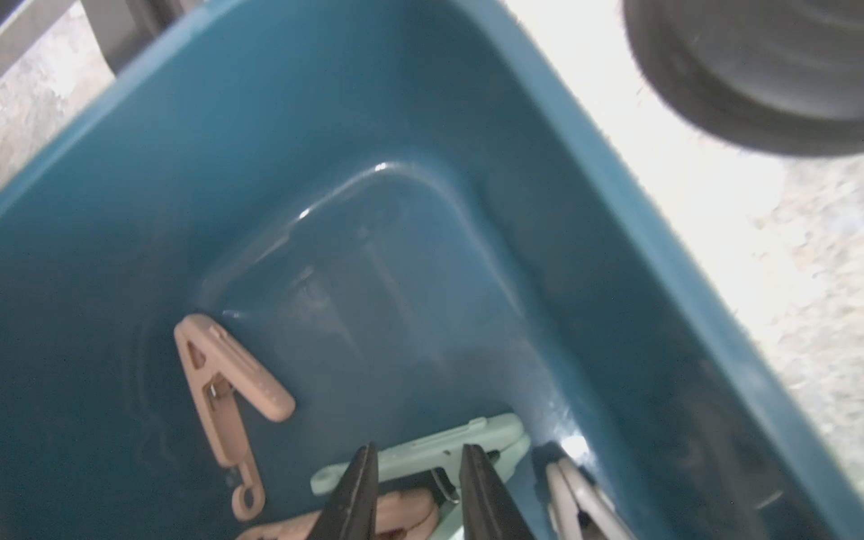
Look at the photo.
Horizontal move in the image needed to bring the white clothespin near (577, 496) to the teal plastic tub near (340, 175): left.
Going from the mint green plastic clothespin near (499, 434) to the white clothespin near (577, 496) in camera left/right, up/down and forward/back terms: 2 centimetres to the right, 1 centimetre down and 1 centimetre back.
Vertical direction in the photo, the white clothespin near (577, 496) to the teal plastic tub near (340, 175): up.
